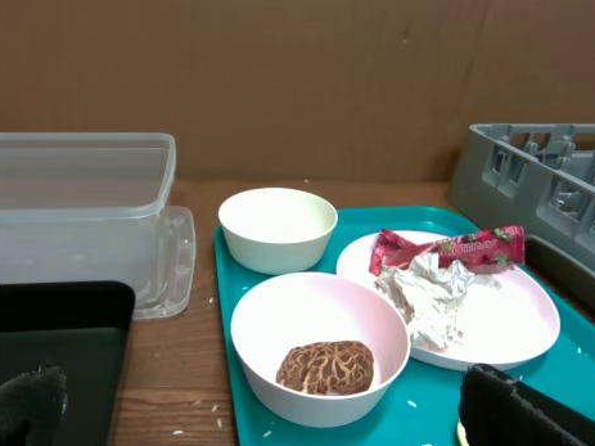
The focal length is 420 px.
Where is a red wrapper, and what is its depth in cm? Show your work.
Position in the image: (488, 249)
Opposite edges: (372, 254), (523, 249)
Span in pixels = √((523 - 372)² + (254 - 249)²) = 151 px
Physical span ≈ 13.0 cm
Distance = focal length · physical span / span in pixels = 420 · 13.0 / 151 = 36.2 cm
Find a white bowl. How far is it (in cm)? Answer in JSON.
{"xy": [303, 309], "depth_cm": 31.9}
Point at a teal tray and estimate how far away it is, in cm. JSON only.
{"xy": [586, 373], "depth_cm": 31.2}
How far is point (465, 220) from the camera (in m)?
0.494
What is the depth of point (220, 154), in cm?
60.8
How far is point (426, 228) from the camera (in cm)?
49.8
